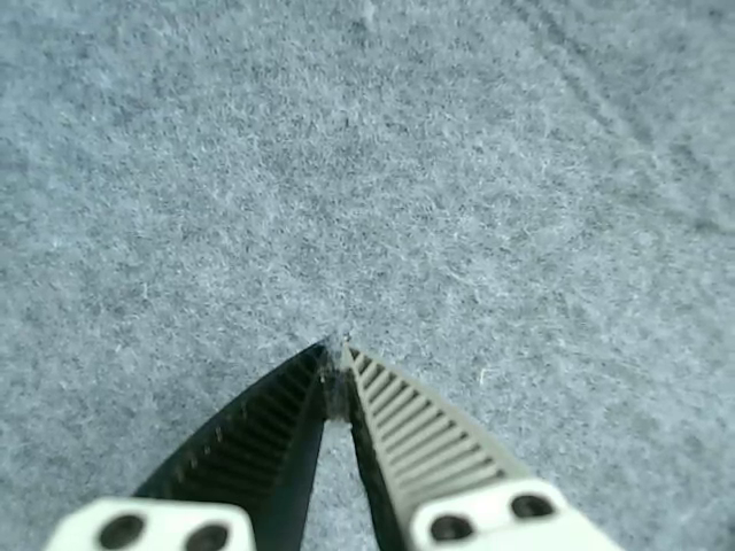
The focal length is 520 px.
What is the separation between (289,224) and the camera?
0.148 meters

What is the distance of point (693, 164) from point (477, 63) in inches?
2.64

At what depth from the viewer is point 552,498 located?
0.252ft

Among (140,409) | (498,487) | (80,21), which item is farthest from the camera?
(140,409)

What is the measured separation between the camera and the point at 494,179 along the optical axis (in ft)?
0.480

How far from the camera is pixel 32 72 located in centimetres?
14.0

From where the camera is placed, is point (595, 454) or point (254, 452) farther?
point (595, 454)

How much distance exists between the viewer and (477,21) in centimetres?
13.9

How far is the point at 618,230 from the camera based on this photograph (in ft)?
0.489

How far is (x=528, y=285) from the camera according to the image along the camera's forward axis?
0.152m

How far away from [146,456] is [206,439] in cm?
8.2

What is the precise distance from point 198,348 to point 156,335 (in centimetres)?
1.3

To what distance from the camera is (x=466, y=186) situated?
14.7cm

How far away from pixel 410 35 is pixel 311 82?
29 mm

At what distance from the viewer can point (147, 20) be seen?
13.8 centimetres

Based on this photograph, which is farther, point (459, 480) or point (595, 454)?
point (595, 454)

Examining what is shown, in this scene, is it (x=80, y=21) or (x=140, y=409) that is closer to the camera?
(x=80, y=21)

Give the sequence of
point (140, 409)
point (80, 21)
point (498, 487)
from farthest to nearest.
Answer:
point (140, 409)
point (80, 21)
point (498, 487)

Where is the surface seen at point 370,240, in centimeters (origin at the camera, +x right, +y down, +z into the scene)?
(0.1, -1.0, 14.9)

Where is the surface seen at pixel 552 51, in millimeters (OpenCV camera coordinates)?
(50, -60, 140)

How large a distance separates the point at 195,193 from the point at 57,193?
0.126ft

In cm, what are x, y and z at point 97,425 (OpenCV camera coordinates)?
(-8.2, 4.6, 15.9)
